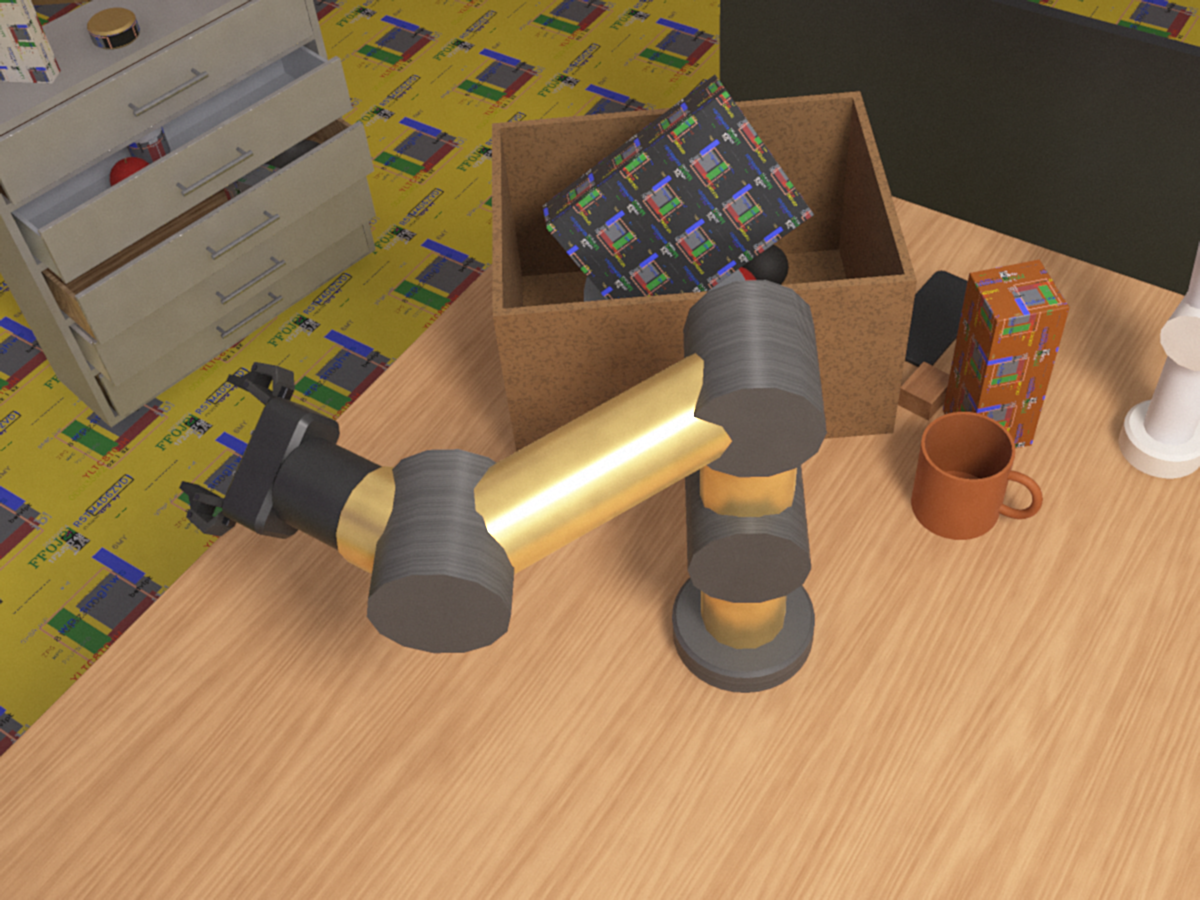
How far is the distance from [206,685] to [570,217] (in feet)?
1.860

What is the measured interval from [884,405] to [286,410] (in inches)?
25.75

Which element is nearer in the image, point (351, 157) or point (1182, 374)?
point (1182, 374)

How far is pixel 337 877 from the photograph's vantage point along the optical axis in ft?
3.822

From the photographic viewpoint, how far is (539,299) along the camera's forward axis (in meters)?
1.606

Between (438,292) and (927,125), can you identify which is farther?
(438,292)

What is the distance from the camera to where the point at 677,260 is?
52.66 inches

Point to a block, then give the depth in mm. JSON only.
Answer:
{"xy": [924, 391], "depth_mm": 1442}

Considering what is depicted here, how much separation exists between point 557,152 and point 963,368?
0.497 meters

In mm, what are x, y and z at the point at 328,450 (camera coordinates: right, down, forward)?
(-203, 0, 1015)

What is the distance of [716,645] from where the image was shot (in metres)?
1.248

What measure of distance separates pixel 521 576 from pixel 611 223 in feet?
1.177

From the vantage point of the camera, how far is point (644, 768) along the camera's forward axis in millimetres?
1212

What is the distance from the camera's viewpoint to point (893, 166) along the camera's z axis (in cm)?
194.7

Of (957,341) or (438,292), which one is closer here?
(957,341)

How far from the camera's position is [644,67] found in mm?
3466

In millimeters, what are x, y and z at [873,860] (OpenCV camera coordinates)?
(230, 346, 1144)

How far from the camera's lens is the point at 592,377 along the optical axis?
135.2 centimetres
